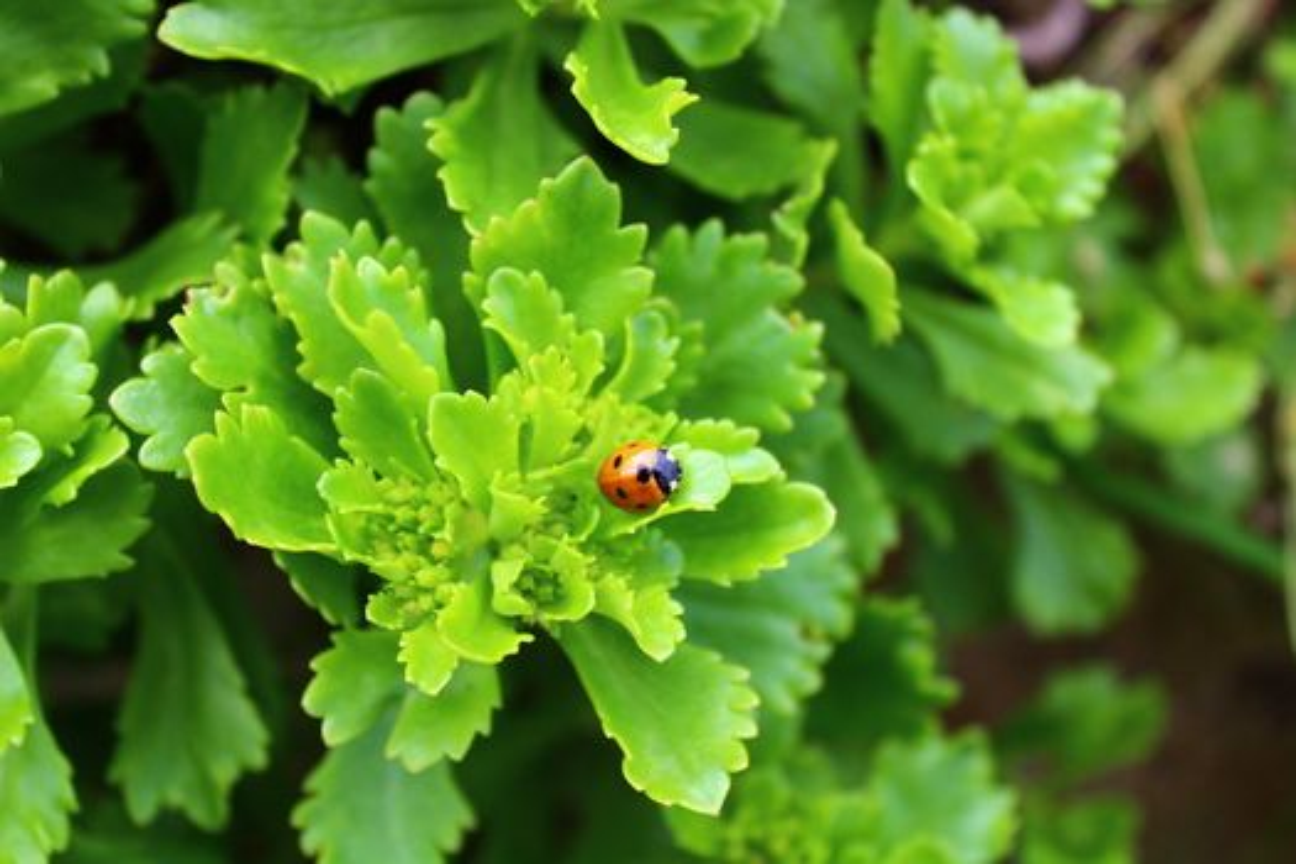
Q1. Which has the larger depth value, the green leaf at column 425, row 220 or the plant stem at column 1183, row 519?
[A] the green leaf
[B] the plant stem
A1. B

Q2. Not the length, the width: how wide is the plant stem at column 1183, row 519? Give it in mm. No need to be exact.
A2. 3 millimeters.

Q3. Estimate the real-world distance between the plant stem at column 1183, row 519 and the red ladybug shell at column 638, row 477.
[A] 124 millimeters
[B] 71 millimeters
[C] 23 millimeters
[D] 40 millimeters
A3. A

